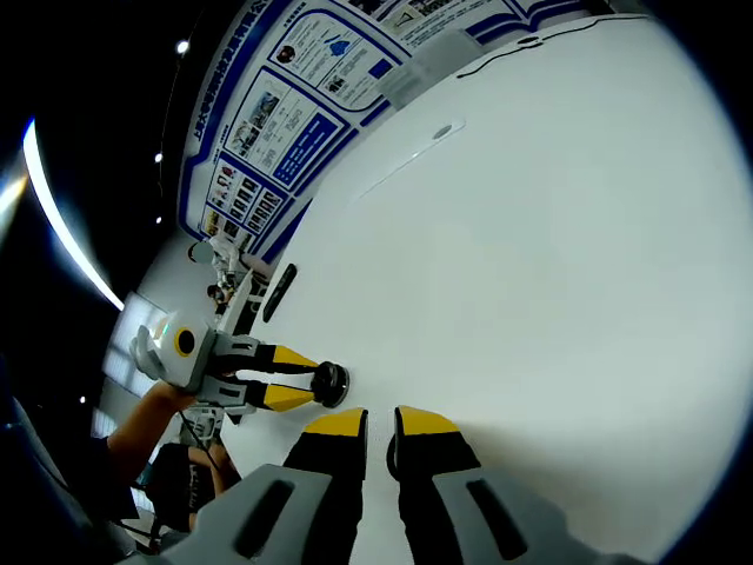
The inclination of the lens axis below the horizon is 29°.
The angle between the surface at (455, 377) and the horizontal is 0°.
